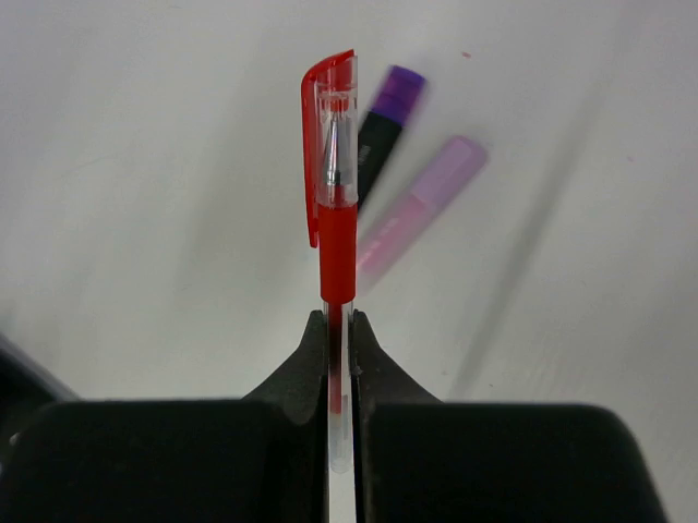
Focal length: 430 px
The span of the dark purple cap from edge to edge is 24 millimeters.
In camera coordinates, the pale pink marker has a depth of 245 millimeters.
